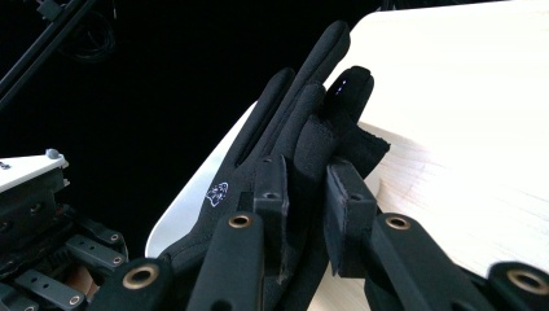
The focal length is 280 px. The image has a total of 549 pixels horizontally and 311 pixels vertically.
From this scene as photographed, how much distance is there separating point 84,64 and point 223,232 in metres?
0.944

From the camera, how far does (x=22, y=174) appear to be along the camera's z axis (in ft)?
0.581

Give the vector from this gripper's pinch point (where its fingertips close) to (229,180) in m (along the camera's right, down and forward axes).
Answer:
(-0.030, 0.005, 0.021)

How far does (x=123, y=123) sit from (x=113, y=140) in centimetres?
6.5

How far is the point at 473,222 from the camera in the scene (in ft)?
0.806

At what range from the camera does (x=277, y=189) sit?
0.078m

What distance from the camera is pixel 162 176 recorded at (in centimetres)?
103.2

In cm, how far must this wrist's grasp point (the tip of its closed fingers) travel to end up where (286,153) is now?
1.4

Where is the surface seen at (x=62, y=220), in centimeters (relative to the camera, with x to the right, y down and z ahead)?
(-15.9, 4.9, 21.1)

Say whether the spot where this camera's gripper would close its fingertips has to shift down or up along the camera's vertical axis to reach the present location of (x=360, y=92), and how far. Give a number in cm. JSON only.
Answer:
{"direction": "up", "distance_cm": 3.2}

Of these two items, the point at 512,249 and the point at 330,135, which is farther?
the point at 512,249

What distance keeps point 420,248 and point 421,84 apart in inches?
14.06

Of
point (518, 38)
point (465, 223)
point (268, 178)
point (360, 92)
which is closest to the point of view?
point (268, 178)

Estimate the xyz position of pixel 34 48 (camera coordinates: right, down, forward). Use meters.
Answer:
(-0.593, -0.264, 0.691)

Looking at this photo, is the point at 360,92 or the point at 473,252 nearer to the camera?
the point at 360,92

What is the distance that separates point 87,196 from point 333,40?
1.056 m

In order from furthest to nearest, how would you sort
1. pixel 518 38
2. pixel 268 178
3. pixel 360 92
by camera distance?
1. pixel 518 38
2. pixel 360 92
3. pixel 268 178

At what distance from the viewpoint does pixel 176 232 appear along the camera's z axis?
39.7 cm

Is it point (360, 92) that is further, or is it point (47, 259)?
point (47, 259)

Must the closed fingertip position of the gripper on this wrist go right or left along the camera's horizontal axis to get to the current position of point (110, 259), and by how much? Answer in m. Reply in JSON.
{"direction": "left", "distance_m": 0.123}

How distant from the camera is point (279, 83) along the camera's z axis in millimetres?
145

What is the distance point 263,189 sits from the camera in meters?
0.079

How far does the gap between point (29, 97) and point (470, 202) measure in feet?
3.276

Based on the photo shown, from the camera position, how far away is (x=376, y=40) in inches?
18.35

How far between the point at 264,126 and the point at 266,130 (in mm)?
12

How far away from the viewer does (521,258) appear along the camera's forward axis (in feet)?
0.703

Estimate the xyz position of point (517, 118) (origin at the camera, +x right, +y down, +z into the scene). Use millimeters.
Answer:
(233, -36, 268)
